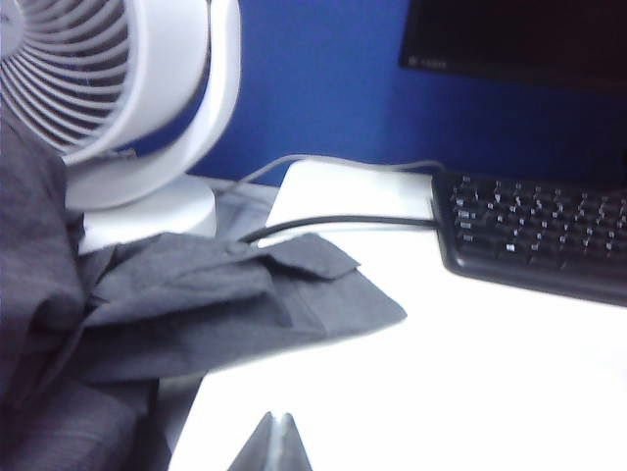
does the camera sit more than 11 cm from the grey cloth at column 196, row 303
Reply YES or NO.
YES
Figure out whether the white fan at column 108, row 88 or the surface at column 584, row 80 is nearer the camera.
the white fan at column 108, row 88
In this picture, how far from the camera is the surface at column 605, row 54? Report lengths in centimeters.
36.1 cm
